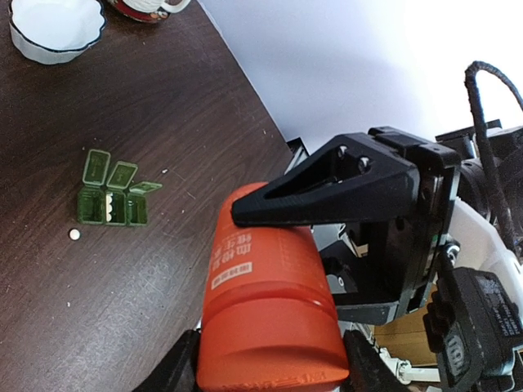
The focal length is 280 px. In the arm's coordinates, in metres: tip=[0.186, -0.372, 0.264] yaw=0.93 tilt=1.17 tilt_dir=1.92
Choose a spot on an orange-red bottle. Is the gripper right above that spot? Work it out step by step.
Orange-red bottle: at (271, 336)
Going straight down, the gripper lands at: (271, 346)
Gap right in the picture ≈ -0.020 m
Gap up in the picture ≈ 0.005 m
Picture right, in the arm's axes = (cos(yaw), sin(yaw)) = (cos(0.93), sin(0.93)) = (0.598, 0.802)
Picture up, in the arm's axes = (-sin(yaw), cos(yaw)) = (-0.802, 0.598)
Move = gap right · picture right + gap up · picture up = -0.020 · (0.598, 0.802) + 0.005 · (-0.802, 0.598) = (-0.016, -0.013) m
Goal = tip + move = (0.186, -0.372) + (-0.016, -0.013) = (0.170, -0.385) m
Length of the move = √((-0.016)² + (-0.013)²) = 0.021 m
Lined up (within 0.02 m)? 0.021 ≥ 0.02, so no
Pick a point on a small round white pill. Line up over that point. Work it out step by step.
Small round white pill: at (73, 233)
Going straight down, the gripper lands at: (271, 346)
Gap right in the picture ≈ -0.032 m
Gap up in the picture ≈ 0.087 m
Picture right, in the arm's axes = (cos(yaw), sin(yaw)) = (cos(0.93), sin(0.93)) = (0.598, 0.802)
Picture up, in the arm's axes = (-sin(yaw), cos(yaw)) = (-0.802, 0.598)
Move = gap right · picture right + gap up · picture up = -0.032 · (0.598, 0.802) + 0.087 · (-0.802, 0.598) = (-0.089, 0.026) m
Goal = tip + move = (0.186, -0.372) + (-0.089, 0.026) = (0.097, -0.346) m
Length of the move = √((-0.089)² + 0.026²) = 0.093 m
Lined up to begin with (within 0.02 m)? 0.093 ≥ 0.02, so no
